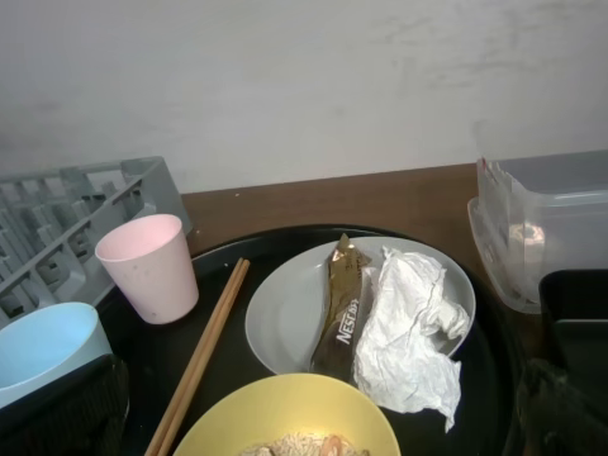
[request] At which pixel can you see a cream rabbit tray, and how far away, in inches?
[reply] Cream rabbit tray not found.
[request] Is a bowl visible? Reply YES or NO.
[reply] YES.
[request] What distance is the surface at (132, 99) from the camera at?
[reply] Around 24.6 inches.
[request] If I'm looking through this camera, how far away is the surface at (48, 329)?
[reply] Around 12.1 inches.
